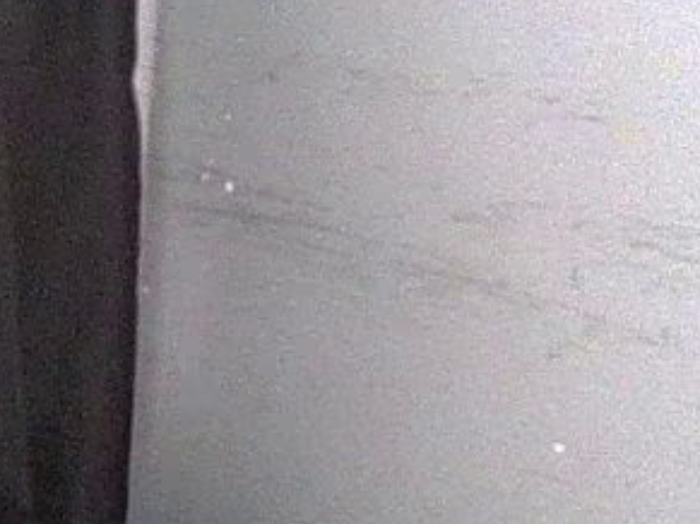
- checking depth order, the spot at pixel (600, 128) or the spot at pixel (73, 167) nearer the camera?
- It's the spot at pixel (600, 128).
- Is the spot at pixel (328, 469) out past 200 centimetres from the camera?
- No
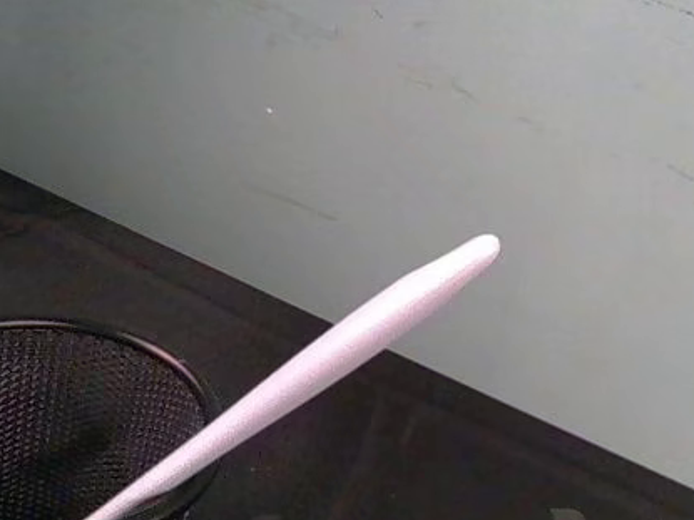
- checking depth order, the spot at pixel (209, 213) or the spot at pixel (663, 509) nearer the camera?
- It's the spot at pixel (663, 509).
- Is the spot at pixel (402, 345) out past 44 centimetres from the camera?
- Yes
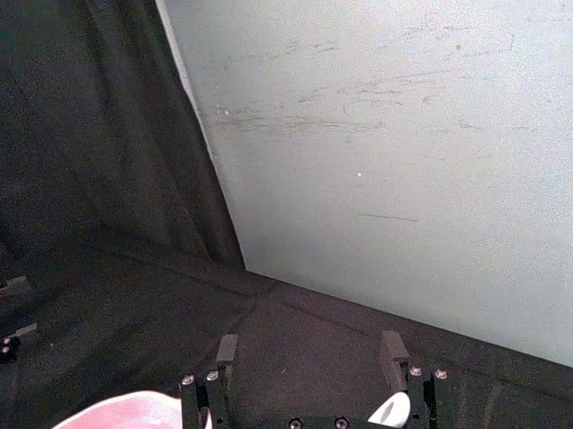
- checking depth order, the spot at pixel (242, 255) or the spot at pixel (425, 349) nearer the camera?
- It's the spot at pixel (425, 349).
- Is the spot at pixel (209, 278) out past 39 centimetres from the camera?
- Yes
